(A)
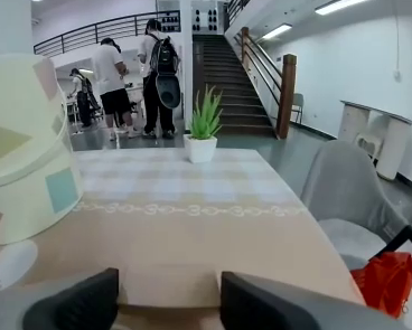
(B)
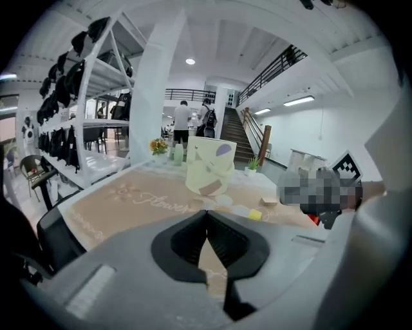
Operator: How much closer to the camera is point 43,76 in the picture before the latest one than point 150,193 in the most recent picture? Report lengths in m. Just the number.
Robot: 0.163
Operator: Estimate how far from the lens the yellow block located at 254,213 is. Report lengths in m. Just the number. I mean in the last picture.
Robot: 0.218
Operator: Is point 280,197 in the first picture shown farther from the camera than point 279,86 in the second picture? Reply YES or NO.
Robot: NO.
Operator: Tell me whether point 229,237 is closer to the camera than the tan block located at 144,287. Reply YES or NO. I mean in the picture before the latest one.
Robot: NO.
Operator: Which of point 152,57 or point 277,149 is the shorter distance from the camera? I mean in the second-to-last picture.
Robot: point 152,57
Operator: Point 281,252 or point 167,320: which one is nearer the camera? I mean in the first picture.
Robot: point 167,320
